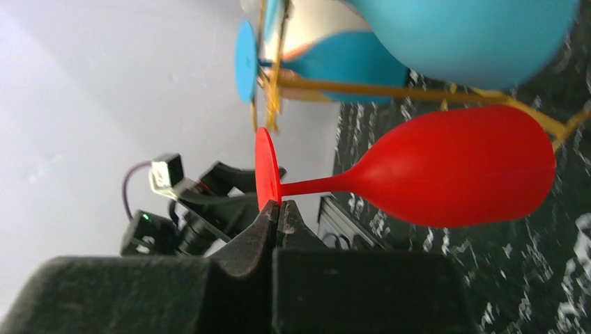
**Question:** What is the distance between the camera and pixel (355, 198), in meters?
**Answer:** 0.751 meters

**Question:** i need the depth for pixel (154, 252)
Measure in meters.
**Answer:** 0.427 meters

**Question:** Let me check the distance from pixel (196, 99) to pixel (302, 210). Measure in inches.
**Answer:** 17.3 inches

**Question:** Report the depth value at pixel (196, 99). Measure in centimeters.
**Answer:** 71.3 centimeters

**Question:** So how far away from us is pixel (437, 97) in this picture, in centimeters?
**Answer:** 31.4 centimeters

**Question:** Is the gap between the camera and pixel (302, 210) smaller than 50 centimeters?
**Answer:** No

